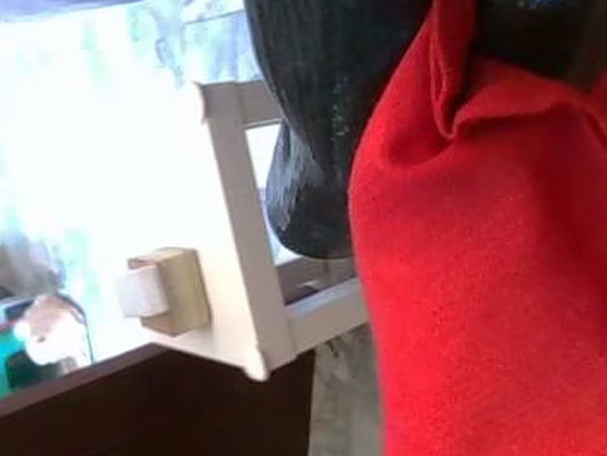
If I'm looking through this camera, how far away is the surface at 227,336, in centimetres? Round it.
Approximately 86 cm.
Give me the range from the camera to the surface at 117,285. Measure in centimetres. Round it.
Approximately 90 cm.
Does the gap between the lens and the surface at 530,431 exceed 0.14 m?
No.
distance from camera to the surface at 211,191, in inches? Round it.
Approximately 31 in.
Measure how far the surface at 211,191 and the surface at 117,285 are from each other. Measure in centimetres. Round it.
Approximately 21 cm.
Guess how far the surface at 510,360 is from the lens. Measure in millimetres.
Approximately 58 mm.
